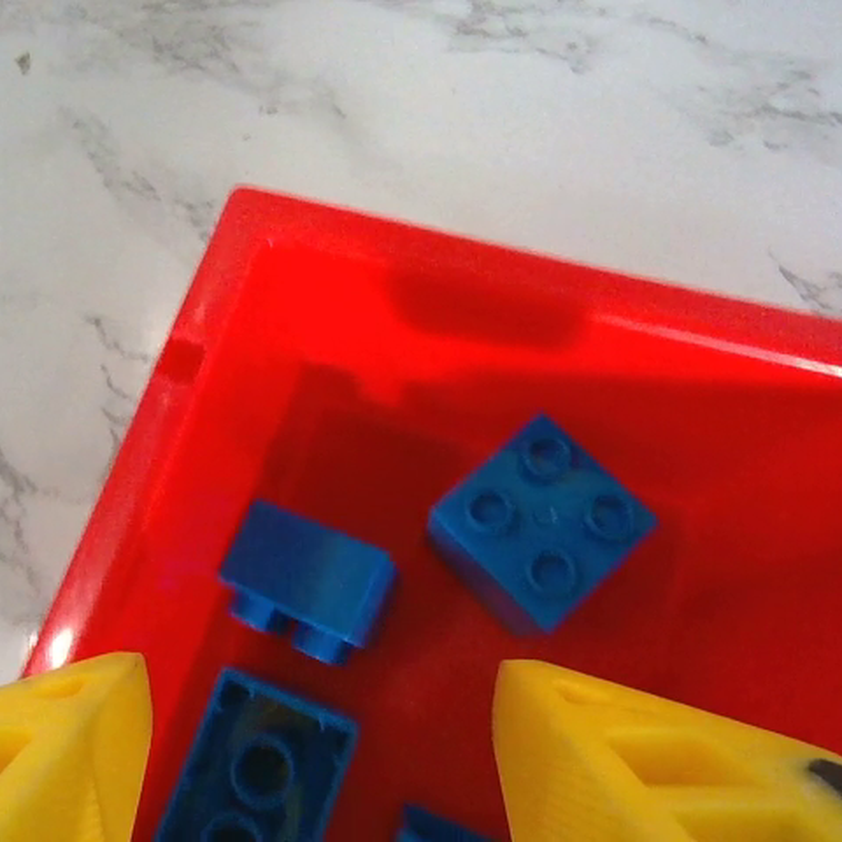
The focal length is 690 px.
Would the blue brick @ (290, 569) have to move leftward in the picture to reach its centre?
no
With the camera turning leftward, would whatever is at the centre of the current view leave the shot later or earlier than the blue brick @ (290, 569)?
earlier
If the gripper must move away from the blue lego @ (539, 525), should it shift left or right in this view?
left
